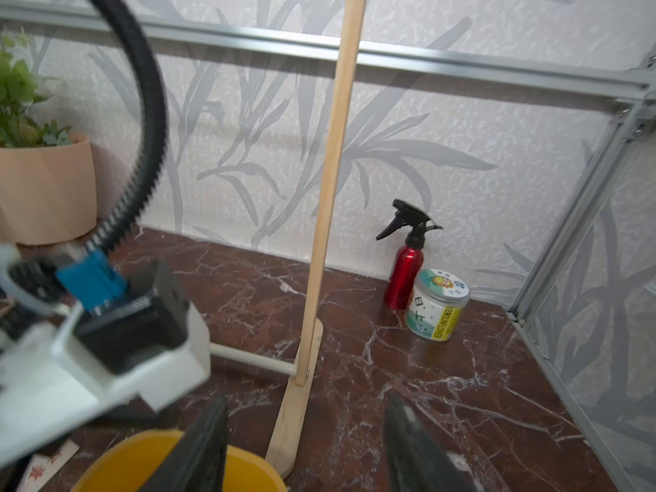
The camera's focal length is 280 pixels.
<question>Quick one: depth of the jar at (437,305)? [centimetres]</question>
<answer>45.3 centimetres.</answer>
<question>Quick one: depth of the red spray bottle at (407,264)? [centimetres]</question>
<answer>50.0 centimetres.</answer>
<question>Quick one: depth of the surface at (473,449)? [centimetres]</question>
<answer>33.9 centimetres.</answer>
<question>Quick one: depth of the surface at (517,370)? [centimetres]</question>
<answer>45.9 centimetres.</answer>
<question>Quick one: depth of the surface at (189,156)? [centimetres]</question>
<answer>60.1 centimetres.</answer>
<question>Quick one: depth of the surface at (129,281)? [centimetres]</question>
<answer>10.2 centimetres.</answer>
